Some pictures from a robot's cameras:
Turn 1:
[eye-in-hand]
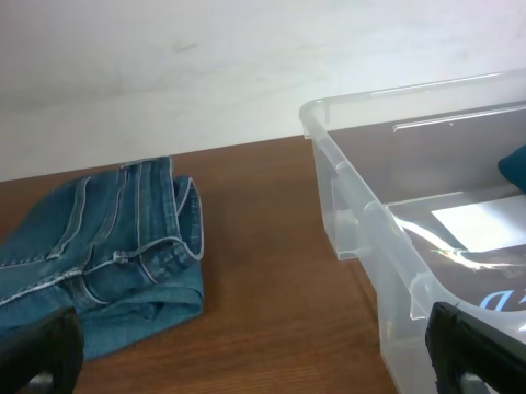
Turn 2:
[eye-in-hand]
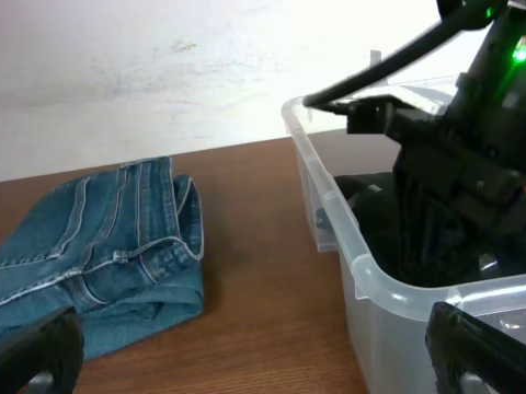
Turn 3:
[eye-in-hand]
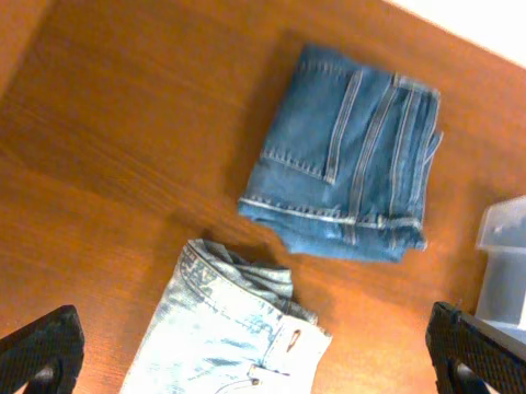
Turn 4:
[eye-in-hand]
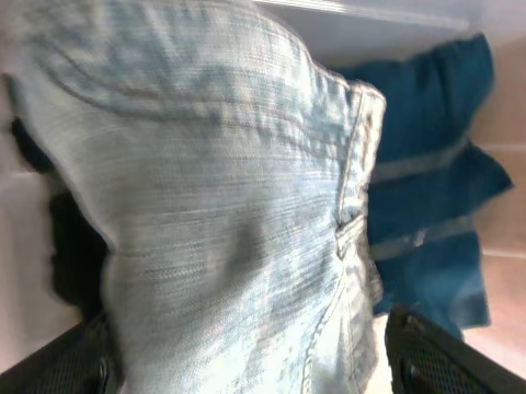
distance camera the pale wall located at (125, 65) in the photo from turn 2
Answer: Around 0.545 meters.
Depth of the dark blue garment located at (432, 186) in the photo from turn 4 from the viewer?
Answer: Its depth is about 0.263 meters.
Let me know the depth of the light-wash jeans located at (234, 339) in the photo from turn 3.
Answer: Maybe 0.389 meters.
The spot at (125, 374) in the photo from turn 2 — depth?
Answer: The camera is 0.272 meters from the spot at (125, 374) in the photo from turn 2.
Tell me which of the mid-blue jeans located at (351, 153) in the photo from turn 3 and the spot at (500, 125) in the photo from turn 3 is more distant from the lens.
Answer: My answer is the spot at (500, 125) in the photo from turn 3.
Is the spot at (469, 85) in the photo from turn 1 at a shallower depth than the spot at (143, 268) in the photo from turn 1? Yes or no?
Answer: No.
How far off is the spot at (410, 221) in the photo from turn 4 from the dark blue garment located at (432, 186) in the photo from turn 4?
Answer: I'd say 0.031 meters.
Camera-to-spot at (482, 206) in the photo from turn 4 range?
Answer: That's 0.281 meters.
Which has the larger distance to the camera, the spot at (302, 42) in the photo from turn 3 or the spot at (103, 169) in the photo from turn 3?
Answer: The spot at (302, 42) in the photo from turn 3, I'd say.
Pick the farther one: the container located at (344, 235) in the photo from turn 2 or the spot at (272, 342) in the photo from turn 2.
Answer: Looks like the spot at (272, 342) in the photo from turn 2.
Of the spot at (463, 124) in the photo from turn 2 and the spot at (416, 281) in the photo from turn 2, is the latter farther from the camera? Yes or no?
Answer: Yes.
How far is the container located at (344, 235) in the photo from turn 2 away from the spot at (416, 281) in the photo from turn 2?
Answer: It's about 0.075 meters.
